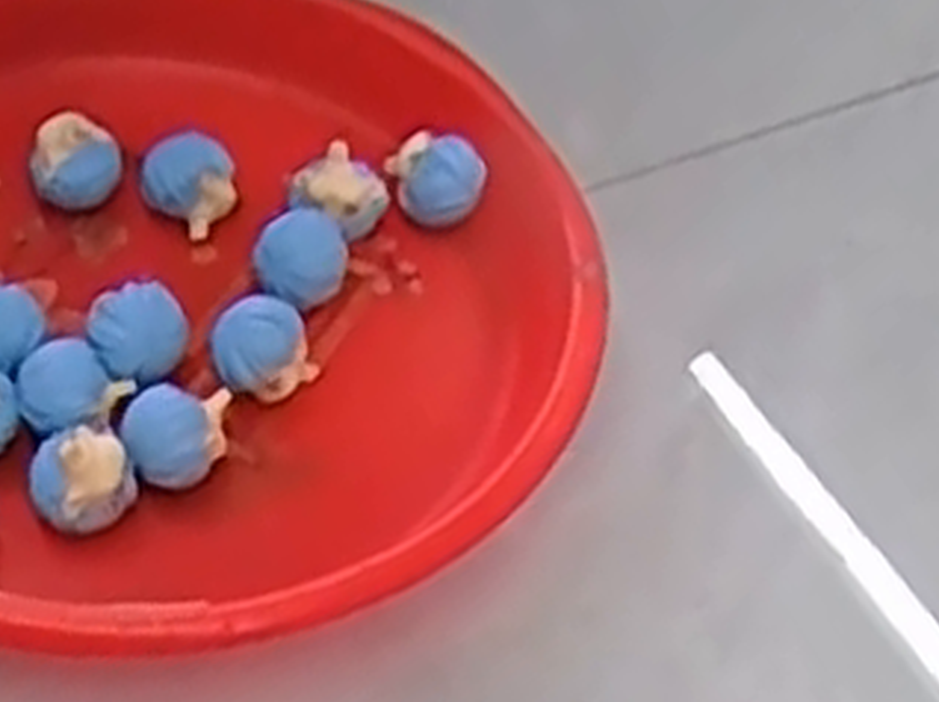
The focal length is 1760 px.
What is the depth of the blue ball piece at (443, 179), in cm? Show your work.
Edge pixels: (387, 172), (487, 172)
Physical size ≈ 3.1 cm
Apparent size = 487 - 387 = 100 px
Depth = focal length * physical size / apparent size = 1760 * 3.1 / 100 = 54.6 cm
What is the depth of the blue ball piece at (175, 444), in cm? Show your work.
Edge pixels: (119, 435), (227, 435)
Physical size ≈ 3.0 cm
Apparent size = 227 - 119 = 108 px
Depth = focal length * physical size / apparent size = 1760 * 3.0 / 108 = 48.9 cm
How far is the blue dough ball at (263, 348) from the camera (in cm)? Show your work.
Edge pixels: (263, 293), (263, 403)
Physical size ≈ 3.1 cm
Apparent size = 403 - 293 = 110 px
Depth = focal length * physical size / apparent size = 1760 * 3.1 / 110 = 49.6 cm
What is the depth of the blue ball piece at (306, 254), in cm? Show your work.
Edge pixels: (305, 207), (305, 313)
Physical size ≈ 3.1 cm
Apparent size = 313 - 207 = 106 px
Depth = focal length * physical size / apparent size = 1760 * 3.1 / 106 = 51.5 cm
